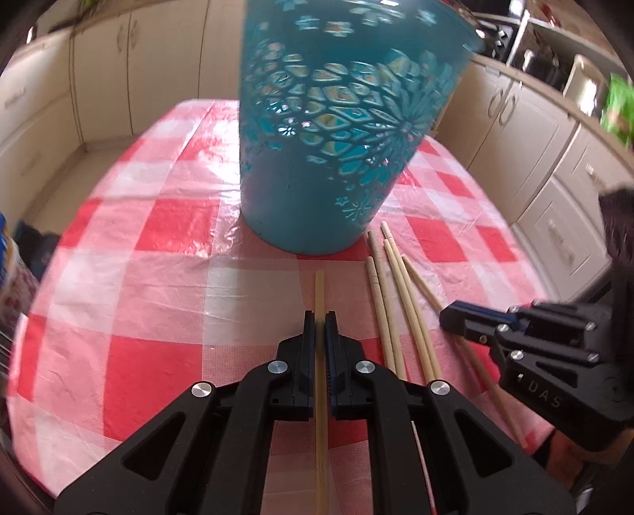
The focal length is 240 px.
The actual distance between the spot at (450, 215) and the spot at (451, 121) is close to 97 centimeters.
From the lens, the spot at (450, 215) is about 24 centimeters away.
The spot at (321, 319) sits 13 centimeters from the camera.
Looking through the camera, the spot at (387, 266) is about 17 centimeters away.
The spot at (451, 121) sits 87 centimeters from the camera.
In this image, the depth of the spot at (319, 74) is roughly 7 centimeters.
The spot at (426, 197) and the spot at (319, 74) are 22 centimeters apart.
